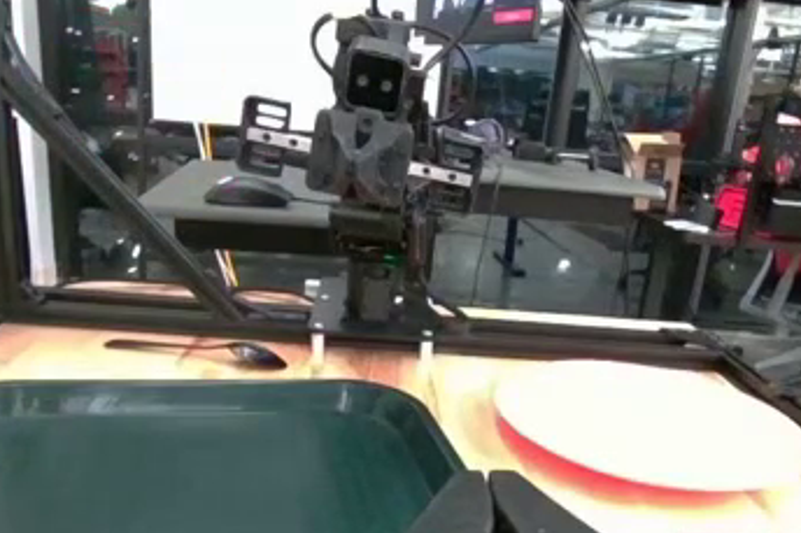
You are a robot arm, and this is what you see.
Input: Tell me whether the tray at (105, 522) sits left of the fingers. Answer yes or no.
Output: Yes.
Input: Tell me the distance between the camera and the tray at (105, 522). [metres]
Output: 0.427 metres.
